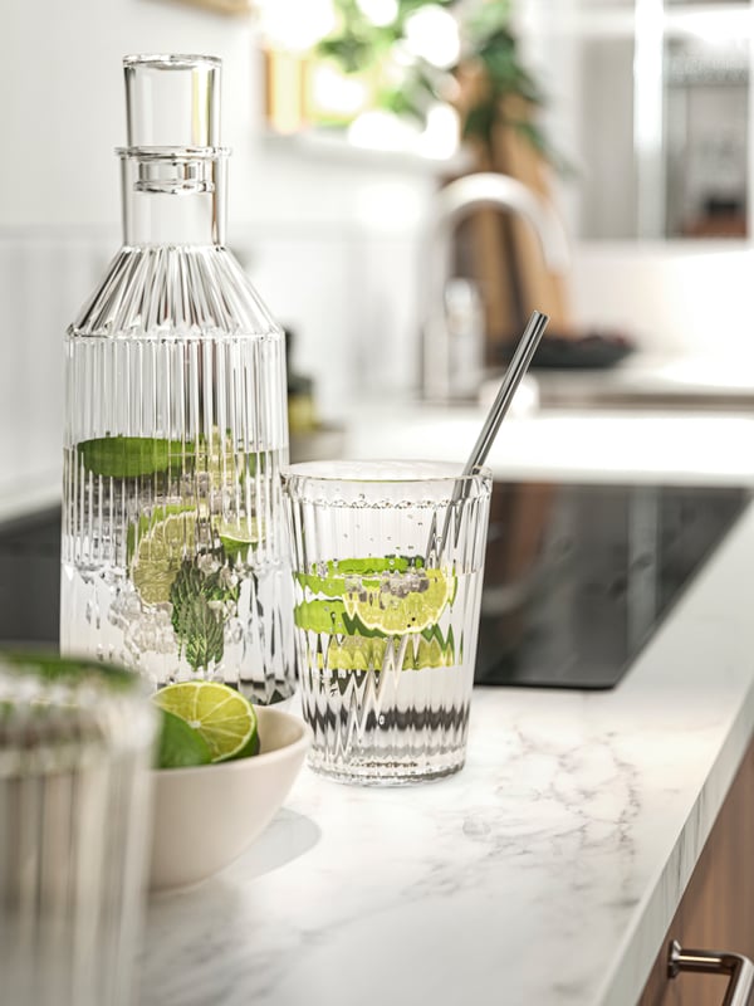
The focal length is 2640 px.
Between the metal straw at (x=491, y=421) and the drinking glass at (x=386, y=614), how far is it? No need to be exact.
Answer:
10 centimeters
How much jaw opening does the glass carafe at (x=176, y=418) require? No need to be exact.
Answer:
9 centimeters
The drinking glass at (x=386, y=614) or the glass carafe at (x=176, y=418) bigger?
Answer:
the glass carafe
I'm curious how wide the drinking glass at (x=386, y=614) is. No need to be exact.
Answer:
7 centimeters
